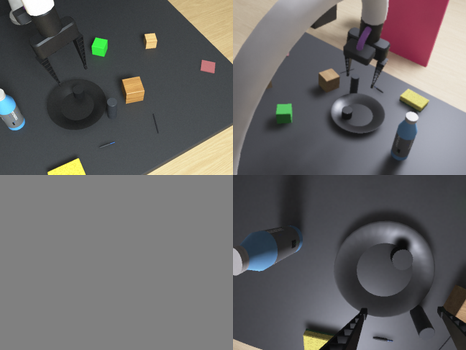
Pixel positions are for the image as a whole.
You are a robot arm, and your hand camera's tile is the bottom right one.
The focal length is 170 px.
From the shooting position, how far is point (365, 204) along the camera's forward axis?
27.6cm

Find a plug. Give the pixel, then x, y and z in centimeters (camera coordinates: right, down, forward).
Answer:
(381, 338), at (6.3, 16.3, 33.6)

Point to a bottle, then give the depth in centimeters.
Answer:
(263,249), 19.1 centimeters

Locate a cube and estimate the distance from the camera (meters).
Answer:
(464,305), 0.244 meters

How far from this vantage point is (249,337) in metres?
0.396

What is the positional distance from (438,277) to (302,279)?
262mm

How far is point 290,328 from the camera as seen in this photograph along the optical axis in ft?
1.193

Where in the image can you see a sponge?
(315, 340)

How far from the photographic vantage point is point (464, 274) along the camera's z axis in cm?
28.4

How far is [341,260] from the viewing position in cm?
29.0

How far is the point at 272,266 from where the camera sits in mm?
327

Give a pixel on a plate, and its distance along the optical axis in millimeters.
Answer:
(377, 273), 301 millimeters

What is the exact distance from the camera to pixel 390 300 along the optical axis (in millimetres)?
308

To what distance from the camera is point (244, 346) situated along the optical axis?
1.288 metres

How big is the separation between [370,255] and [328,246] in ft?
0.248

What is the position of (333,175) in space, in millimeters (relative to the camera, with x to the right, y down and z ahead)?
(-34, -147, 269)

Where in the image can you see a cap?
(401, 258)

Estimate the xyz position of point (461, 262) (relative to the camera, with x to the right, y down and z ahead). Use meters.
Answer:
(0.213, -0.001, 0.279)

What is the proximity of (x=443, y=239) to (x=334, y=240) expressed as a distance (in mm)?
195
